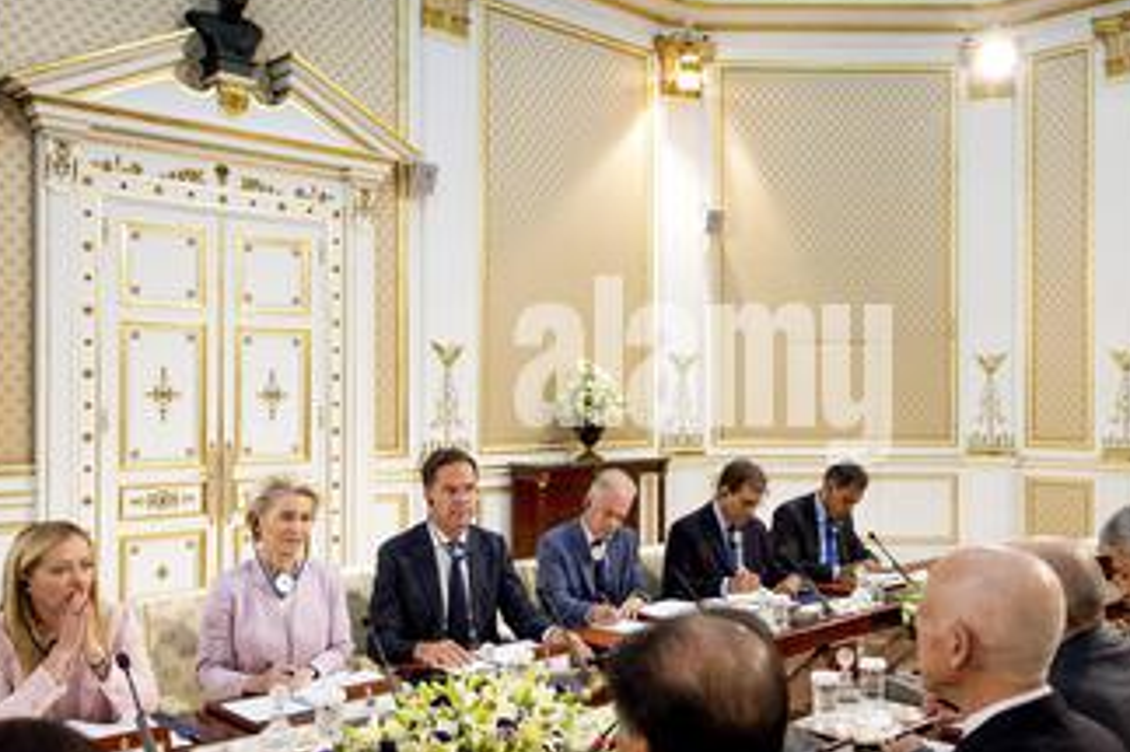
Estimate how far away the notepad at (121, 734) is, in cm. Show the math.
Endpoints: (66, 724), (191, 745)
Physical size ~ 26.2 cm
Size in the image = sqrt((191 - 66)**2 + (745 - 724)**2) = 127 px
Focal length ~ 1070 px
Depth = focal length * physical size / size in the image = 1070 * 26.2 / 127 = 220.7 cm
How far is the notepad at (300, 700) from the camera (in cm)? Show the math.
Endpoints: (226, 718), (386, 679)
Physical size ~ 38.3 cm
Size in the image = sqrt((386 - 226)**2 + (718 - 679)**2) = 165 px
Depth = focal length * physical size / size in the image = 1070 * 38.3 / 165 = 248.4 cm
